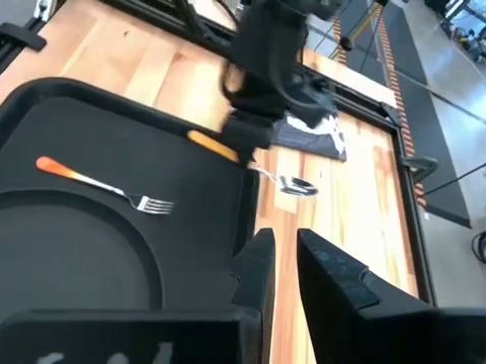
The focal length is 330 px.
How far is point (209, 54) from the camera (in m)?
0.662
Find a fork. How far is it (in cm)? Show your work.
Location: (153, 206)
Opposite edges: (36, 163), (169, 212)
Size in the image = sqrt((169 - 36)**2 + (212 - 163)**2) = 142 px
Real size ~ 17.5 cm
Distance from the camera = focal length * real size / size in the image = 330 * 17.5 / 142 = 40.7 cm
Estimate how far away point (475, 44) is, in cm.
409.6
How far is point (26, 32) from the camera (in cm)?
49.3
